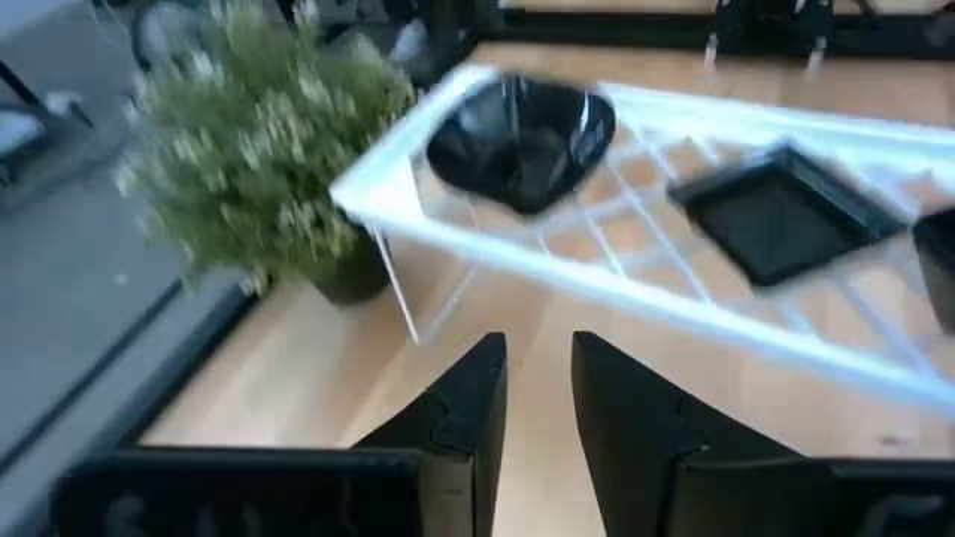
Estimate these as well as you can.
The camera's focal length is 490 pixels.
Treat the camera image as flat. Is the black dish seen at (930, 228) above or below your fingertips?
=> above
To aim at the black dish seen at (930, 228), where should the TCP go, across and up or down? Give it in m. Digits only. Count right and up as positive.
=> +0.130, +0.017
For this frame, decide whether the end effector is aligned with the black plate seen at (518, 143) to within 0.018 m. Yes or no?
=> no
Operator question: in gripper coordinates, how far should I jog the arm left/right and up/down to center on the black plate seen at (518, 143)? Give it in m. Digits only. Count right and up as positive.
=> +0.007, +0.034
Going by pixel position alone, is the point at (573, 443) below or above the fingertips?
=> below
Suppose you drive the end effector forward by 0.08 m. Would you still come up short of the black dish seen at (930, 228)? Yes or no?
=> no
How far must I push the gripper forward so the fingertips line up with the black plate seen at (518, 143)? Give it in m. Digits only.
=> 0.150
